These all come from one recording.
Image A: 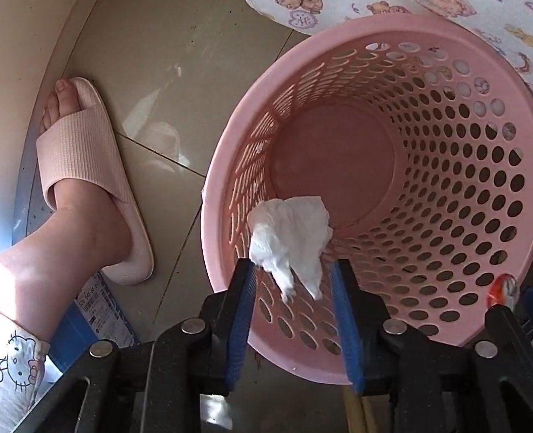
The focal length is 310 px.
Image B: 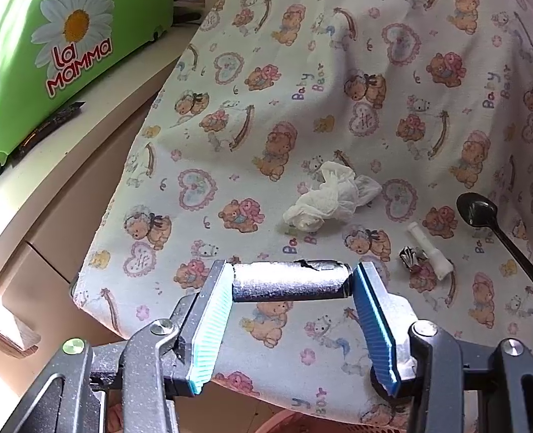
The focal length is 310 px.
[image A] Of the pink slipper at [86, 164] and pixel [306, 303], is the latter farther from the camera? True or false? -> false
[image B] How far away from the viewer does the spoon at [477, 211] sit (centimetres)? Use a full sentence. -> The distance from the camera to the spoon at [477, 211] is 20.2 cm.
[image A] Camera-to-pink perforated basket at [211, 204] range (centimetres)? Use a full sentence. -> The pink perforated basket at [211, 204] lies at roughly 15.1 cm from the camera.
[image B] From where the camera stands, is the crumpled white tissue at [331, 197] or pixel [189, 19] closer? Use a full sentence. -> Of pixel [189, 19] and the crumpled white tissue at [331, 197], the one nearer the lens is the crumpled white tissue at [331, 197].
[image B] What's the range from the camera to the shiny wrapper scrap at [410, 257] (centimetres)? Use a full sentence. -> The distance from the camera to the shiny wrapper scrap at [410, 257] is 21.4 cm.
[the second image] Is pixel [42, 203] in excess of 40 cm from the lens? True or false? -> false
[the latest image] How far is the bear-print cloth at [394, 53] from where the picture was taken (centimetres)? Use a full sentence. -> The bear-print cloth at [394, 53] appears at a camera distance of 20.9 cm.
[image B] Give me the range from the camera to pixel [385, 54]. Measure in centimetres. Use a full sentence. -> The z-distance from the camera to pixel [385, 54] is 21.2 cm.
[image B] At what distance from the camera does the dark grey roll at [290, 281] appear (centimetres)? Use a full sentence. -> The estimated depth of the dark grey roll at [290, 281] from the camera is 12.3 cm.
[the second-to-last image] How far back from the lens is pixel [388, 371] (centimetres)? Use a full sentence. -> The z-distance from the camera to pixel [388, 371] is 6.6 cm.
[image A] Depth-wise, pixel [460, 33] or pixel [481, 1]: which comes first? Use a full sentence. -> Between pixel [460, 33] and pixel [481, 1], the one that comes first in depth is pixel [481, 1].
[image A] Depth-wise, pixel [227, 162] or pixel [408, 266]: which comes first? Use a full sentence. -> Of pixel [227, 162] and pixel [408, 266], the camera is closer to pixel [227, 162].
